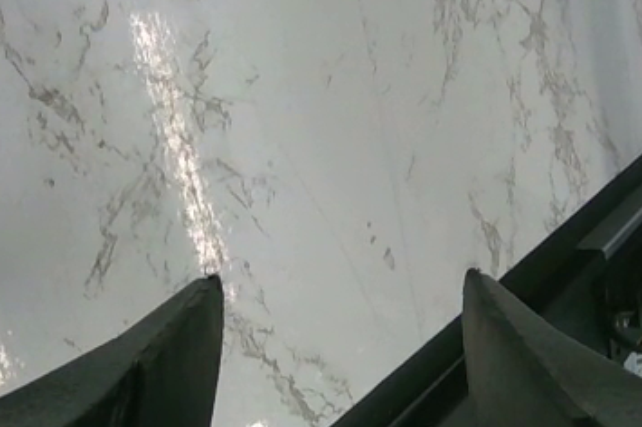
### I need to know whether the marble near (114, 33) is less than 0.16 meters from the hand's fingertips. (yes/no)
Yes

